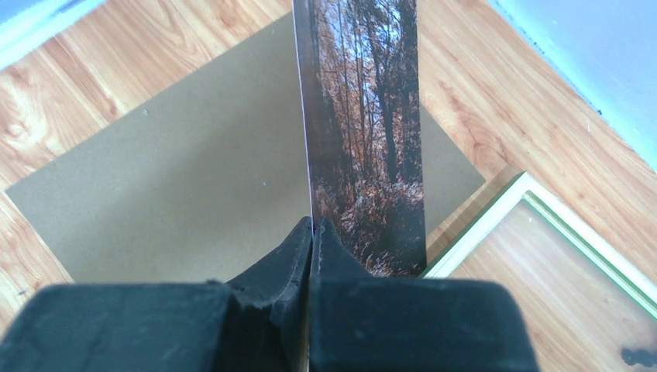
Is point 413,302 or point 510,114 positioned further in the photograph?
point 510,114

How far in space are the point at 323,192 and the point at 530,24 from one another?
17.17 inches

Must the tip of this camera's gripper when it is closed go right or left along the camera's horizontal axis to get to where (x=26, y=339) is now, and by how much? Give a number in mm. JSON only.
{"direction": "left", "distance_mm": 22}

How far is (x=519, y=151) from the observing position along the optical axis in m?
0.40

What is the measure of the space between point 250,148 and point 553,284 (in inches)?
14.94

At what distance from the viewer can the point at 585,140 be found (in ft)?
1.36

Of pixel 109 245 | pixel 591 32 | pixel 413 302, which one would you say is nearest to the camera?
pixel 413 302

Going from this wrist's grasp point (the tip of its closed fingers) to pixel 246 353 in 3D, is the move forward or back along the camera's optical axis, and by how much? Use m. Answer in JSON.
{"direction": "back", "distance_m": 0.103}

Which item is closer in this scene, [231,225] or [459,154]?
[231,225]

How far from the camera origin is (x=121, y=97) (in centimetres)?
37.2

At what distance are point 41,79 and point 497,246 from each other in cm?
55.0

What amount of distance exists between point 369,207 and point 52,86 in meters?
0.40

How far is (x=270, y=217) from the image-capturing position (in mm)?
351

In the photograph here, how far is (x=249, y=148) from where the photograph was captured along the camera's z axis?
35.9 cm

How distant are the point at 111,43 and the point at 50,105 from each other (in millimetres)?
96

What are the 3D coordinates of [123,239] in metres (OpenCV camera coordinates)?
(-0.199, 0.054, 0.325)

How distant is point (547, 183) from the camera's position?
0.40 meters

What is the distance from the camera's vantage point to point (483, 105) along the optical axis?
409 mm

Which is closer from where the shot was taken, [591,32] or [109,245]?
[109,245]

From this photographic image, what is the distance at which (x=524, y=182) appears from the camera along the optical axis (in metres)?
0.36

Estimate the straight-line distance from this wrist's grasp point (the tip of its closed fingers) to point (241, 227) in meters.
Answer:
0.21

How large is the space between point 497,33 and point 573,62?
0.10 meters

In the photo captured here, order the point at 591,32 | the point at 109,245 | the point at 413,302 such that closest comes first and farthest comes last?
the point at 413,302
the point at 109,245
the point at 591,32

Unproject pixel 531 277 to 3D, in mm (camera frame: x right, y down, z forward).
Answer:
(238, 107, 381)

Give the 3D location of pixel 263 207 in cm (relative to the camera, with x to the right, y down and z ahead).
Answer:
(-6.5, 2.5, 35.2)

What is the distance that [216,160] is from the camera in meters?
0.35

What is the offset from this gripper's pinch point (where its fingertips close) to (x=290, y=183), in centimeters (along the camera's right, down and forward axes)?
(-3.1, -1.9, 21.1)
